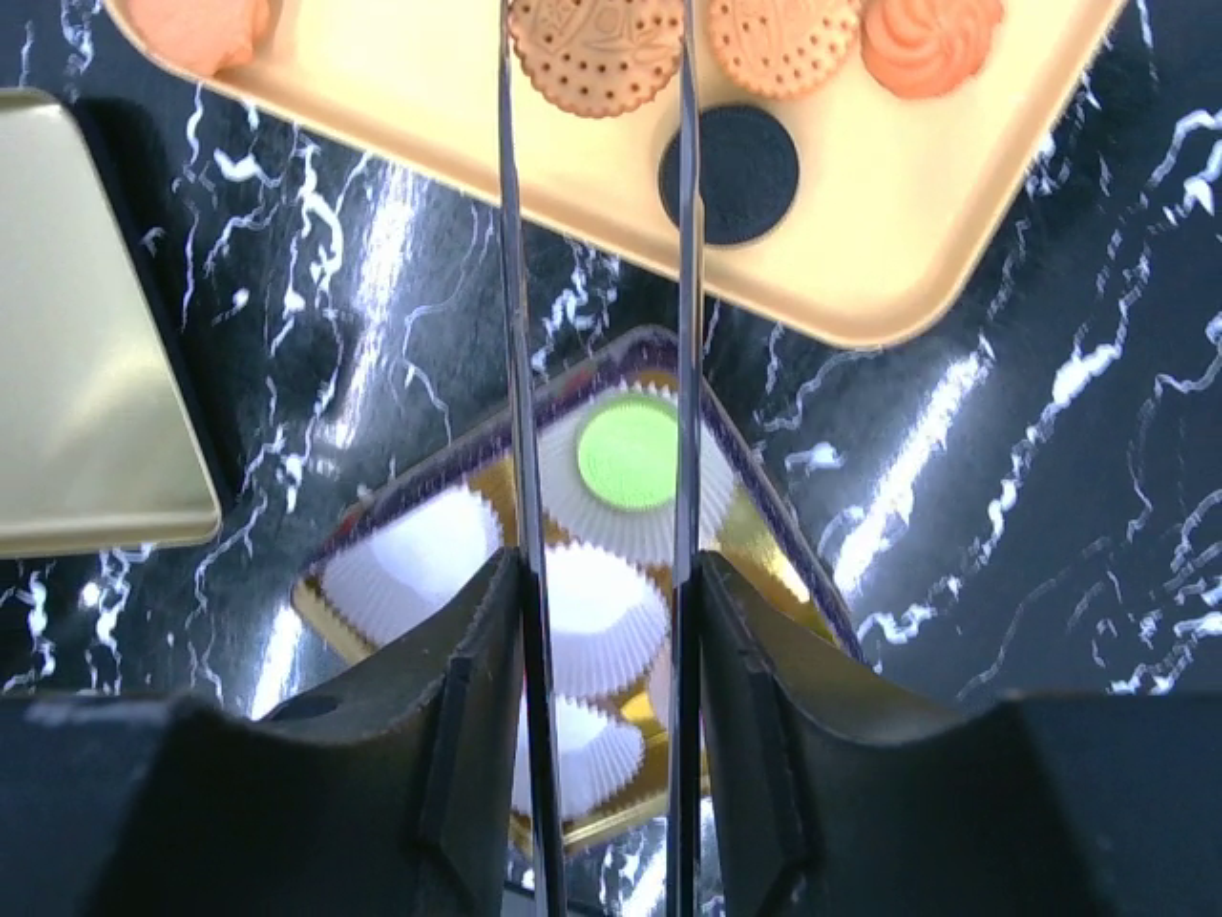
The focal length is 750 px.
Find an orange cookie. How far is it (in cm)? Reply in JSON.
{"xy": [778, 48], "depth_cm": 23.4}
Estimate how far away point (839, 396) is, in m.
0.291
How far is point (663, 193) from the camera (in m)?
0.253
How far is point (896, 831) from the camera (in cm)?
4.9
